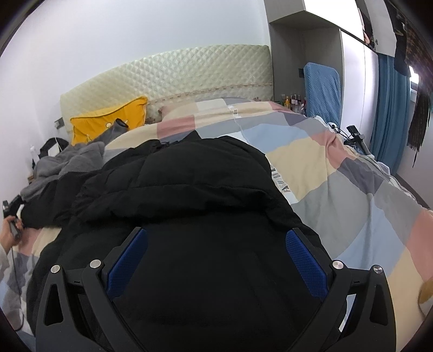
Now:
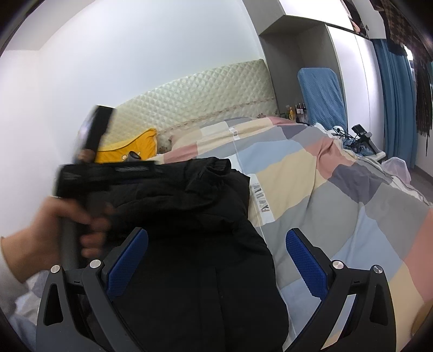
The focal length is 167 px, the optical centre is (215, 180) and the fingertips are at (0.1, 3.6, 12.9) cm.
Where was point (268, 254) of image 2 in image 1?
[313, 234]
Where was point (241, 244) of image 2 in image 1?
[278, 223]
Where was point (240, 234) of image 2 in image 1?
[276, 213]
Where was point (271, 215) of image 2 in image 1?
[293, 196]
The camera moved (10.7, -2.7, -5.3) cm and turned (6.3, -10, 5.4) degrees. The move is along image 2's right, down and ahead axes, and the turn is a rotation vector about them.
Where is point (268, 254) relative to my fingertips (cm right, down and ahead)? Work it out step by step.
Same point in image 1: (313, 234)
Lens distortion: too large to triangulate
Estimated depth: about 22.7 cm
Right of the camera: about 8.0 cm
Down from the camera: about 11.3 cm
From the fingertips = (right, down, depth) - fingertips = (8.0, 11.3, 22.7) - (0.1, 3.6, 12.9) = (7.9, 7.7, 9.8) cm
Between the fingers? no
